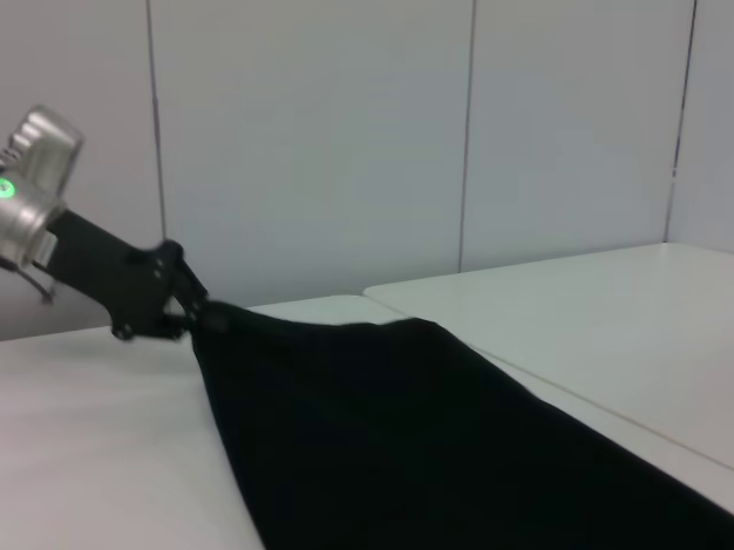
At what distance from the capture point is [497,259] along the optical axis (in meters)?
0.97

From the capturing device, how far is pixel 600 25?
94.0 cm

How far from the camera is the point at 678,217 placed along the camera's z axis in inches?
43.40

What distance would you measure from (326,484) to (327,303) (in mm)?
383

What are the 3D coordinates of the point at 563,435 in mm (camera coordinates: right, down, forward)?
(134, 109, 484)

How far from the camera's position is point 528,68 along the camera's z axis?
0.91 meters

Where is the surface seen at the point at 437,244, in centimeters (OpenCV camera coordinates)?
(9.1, -3.9, 91.3)

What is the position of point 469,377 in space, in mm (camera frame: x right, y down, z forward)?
(83, 83, 574)

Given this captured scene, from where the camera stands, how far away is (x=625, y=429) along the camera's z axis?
497mm

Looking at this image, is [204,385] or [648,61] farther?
[648,61]

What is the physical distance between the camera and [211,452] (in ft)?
1.51

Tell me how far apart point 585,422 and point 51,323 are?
525 millimetres

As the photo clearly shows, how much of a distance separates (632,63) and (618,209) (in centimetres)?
20.4

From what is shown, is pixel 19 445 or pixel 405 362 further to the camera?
pixel 405 362

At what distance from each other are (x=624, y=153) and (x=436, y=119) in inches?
12.83

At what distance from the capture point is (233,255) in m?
0.79

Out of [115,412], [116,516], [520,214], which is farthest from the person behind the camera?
[520,214]

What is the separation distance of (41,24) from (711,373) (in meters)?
0.67

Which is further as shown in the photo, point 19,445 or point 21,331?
point 21,331

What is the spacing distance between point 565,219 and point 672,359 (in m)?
0.40

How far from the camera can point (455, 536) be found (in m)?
0.38

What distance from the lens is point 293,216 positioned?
0.81m

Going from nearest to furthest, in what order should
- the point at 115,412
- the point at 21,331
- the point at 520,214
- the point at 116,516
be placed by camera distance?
1. the point at 116,516
2. the point at 115,412
3. the point at 21,331
4. the point at 520,214
